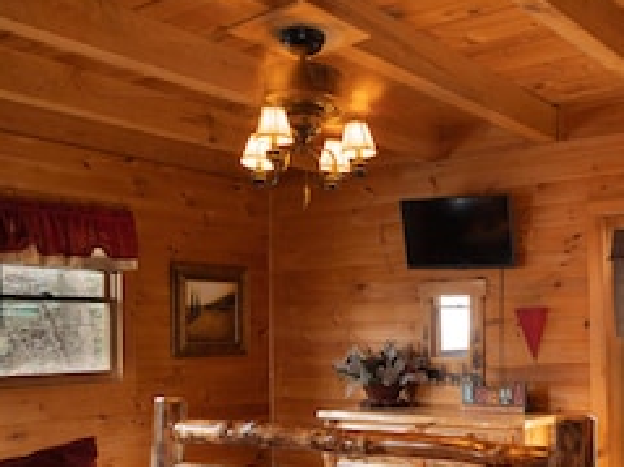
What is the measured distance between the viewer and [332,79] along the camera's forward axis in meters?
3.33

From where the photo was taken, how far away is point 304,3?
2.76m

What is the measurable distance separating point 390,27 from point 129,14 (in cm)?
93

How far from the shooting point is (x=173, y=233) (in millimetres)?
5347

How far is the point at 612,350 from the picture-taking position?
158 inches

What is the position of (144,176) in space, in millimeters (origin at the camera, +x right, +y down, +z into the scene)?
(-938, -314, 5235)

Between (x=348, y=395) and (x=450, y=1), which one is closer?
(x=450, y=1)

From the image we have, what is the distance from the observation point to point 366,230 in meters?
5.27

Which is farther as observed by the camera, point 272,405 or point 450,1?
point 272,405

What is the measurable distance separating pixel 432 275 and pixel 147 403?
187 centimetres

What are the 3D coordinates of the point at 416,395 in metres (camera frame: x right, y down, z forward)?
(0.64, 0.99, 4.81)

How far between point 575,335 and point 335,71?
191 cm

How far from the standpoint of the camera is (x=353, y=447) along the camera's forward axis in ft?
9.03

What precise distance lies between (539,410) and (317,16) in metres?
2.51

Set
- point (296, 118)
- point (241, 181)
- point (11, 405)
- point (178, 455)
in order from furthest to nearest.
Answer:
point (241, 181) > point (11, 405) > point (178, 455) > point (296, 118)

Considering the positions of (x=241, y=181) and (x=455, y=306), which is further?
(x=241, y=181)

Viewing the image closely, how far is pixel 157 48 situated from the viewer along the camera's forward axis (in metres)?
3.28

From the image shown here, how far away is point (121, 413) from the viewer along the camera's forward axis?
16.3 ft

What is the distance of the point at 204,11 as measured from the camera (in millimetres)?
3273

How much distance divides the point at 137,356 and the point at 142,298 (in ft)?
1.14

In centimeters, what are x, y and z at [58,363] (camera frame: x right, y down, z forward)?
(-134, 75, 482)

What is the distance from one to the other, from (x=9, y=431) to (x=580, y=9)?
11.7 feet

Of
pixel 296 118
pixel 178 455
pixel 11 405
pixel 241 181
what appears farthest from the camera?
pixel 241 181
